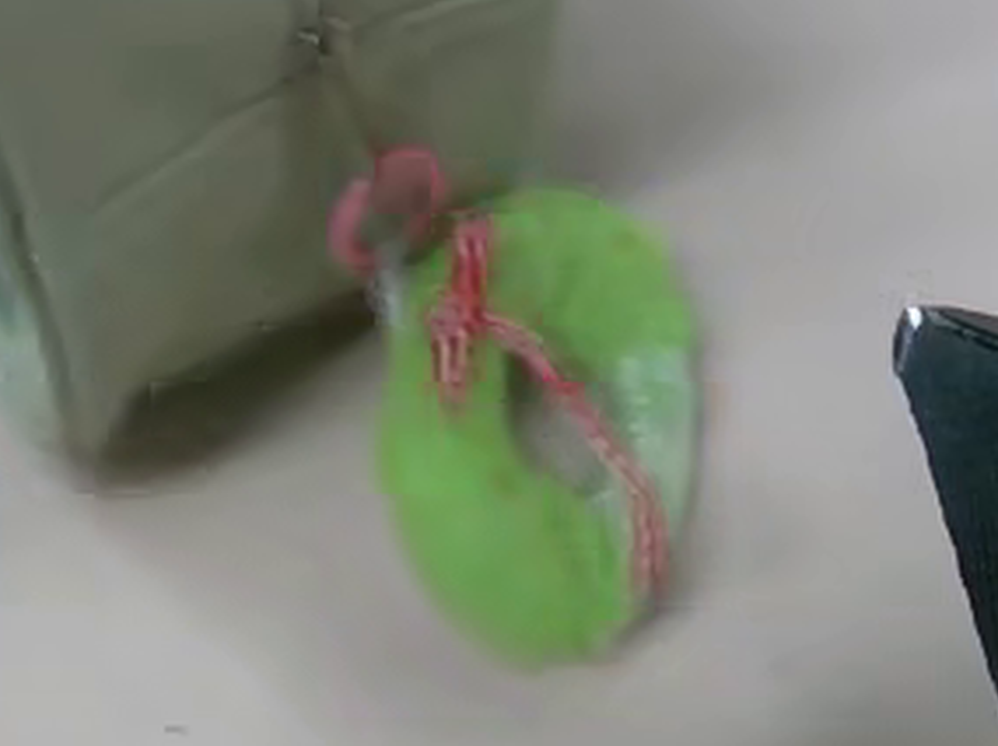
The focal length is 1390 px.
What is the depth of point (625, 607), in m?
0.20
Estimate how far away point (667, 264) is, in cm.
24.6
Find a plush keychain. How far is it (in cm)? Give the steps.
Location: (541, 320)
Edge pixels: (381, 427), (690, 365)
Size in the image = √((690 − 381)² + (427 − 365)²) = 315 px
Actual size ≈ 5.3 cm
Depth = focal length × actual size / size in the image = 1390 × 5.3 / 315 = 23.4 cm
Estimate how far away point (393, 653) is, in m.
0.21
